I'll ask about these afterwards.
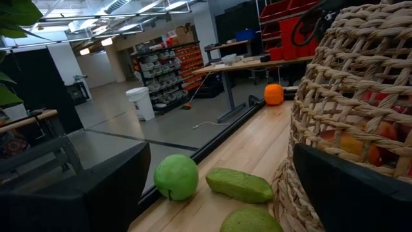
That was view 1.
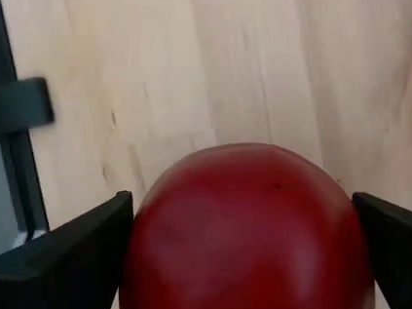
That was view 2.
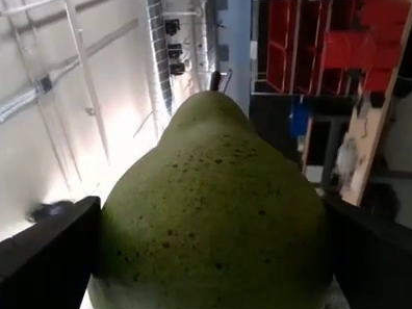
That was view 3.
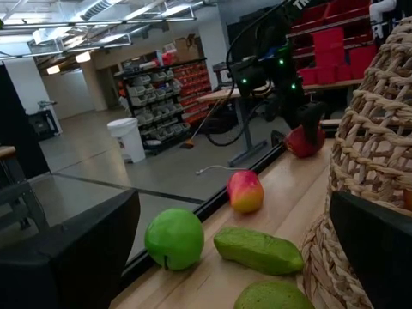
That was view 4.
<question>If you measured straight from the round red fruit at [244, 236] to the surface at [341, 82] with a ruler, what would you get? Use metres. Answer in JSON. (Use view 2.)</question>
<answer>{"value_m": 0.09}</answer>
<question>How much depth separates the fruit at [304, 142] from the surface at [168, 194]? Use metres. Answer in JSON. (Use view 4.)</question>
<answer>{"value_m": 2.05}</answer>
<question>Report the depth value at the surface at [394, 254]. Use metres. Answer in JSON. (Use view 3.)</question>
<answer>{"value_m": 0.08}</answer>
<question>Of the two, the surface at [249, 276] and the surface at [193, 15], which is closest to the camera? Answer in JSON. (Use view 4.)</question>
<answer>{"value": "surface at [249, 276]"}</answer>
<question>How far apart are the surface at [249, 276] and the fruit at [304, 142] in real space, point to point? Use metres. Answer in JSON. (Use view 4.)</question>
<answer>{"value_m": 0.40}</answer>
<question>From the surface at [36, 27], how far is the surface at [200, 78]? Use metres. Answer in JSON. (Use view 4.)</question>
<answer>{"value_m": 3.02}</answer>
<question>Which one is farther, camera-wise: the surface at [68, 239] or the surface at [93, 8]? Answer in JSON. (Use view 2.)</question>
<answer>{"value": "surface at [93, 8]"}</answer>
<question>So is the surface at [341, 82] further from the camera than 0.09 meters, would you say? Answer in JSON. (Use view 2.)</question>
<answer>{"value": true}</answer>
